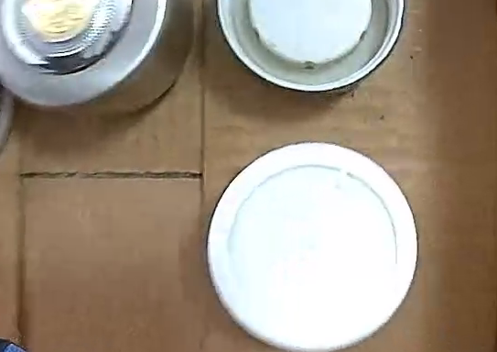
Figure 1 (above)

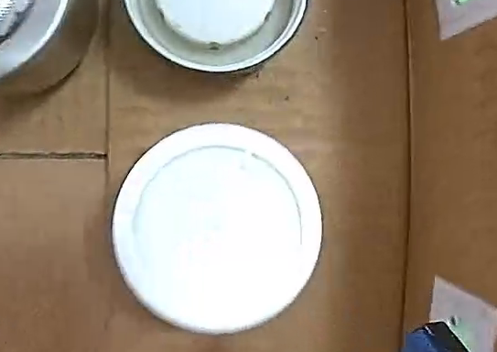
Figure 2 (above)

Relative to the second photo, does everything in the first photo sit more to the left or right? right
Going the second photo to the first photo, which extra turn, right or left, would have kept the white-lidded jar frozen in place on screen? right
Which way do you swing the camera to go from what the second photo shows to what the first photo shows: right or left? left
